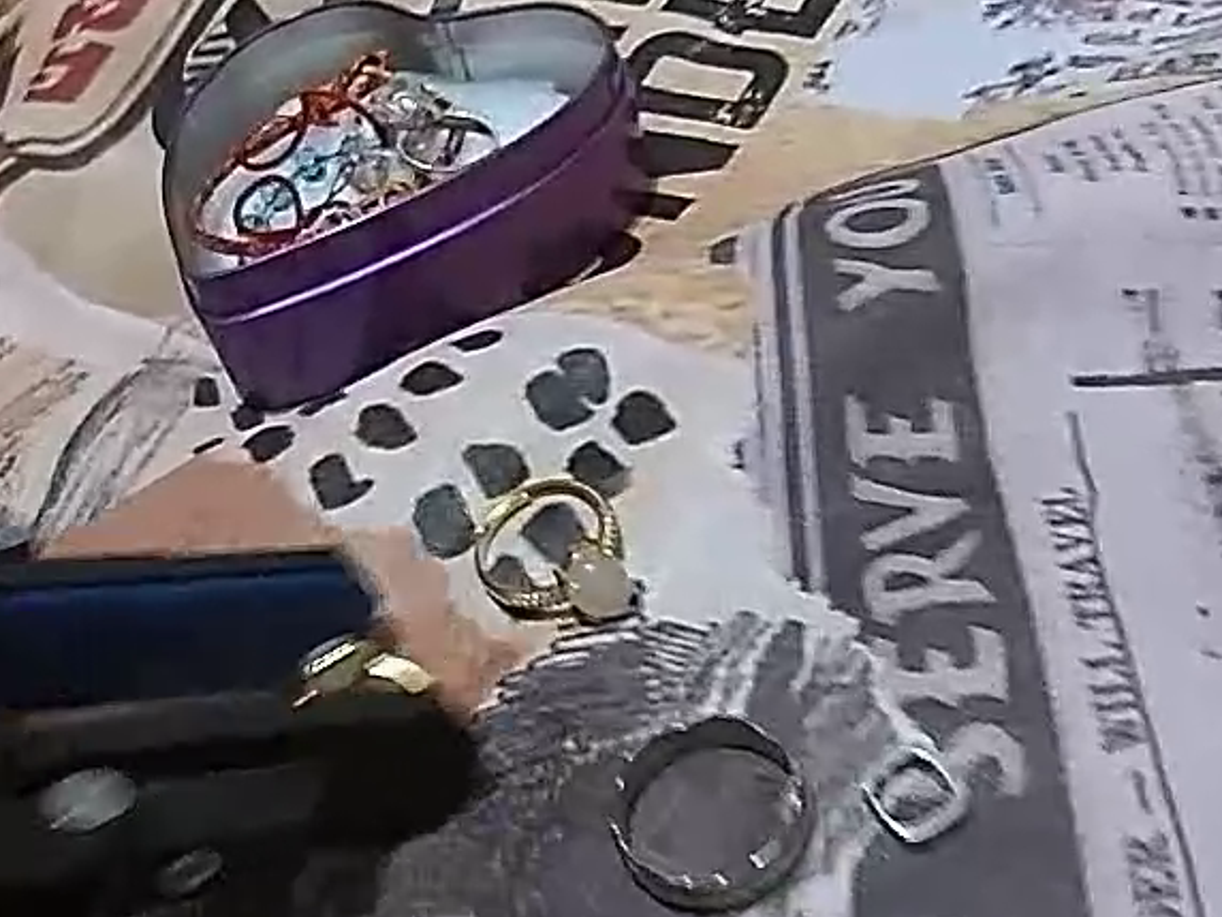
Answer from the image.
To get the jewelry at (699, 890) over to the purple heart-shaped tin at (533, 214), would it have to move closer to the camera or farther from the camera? farther
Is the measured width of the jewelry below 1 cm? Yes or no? No
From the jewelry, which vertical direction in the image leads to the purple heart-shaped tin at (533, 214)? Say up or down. up
